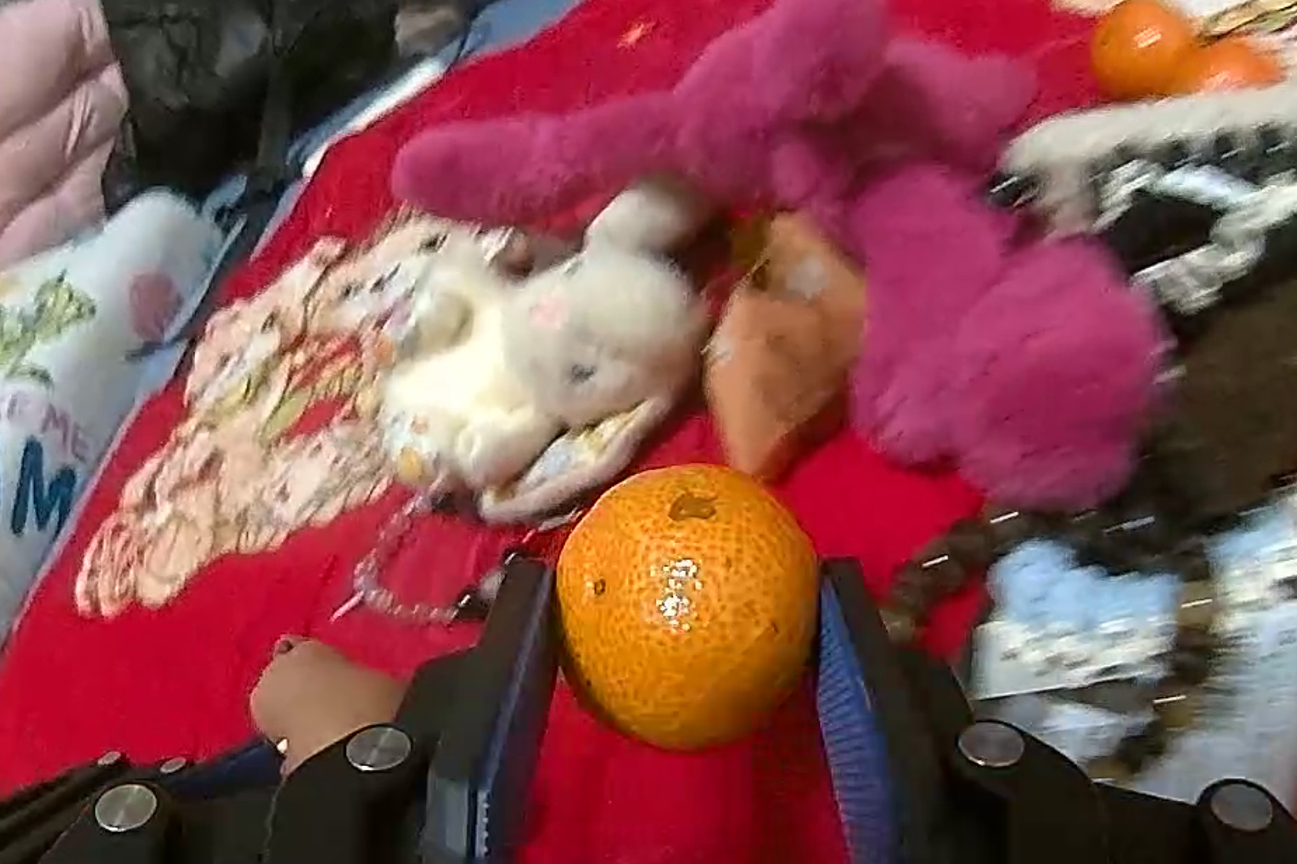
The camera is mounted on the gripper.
1. Which way should the magenta plush seen at 1015,355 slide to reach the nearer side edge of the photo, left or right?
[A] right
[B] left
[A] right
2. Horizontally in the camera view, the space between the magenta plush seen at 1015,355 and the orange seen at 687,577 lies on which side of the magenta plush seen at 1015,355, right or left?
[A] right
[B] left
[B] left
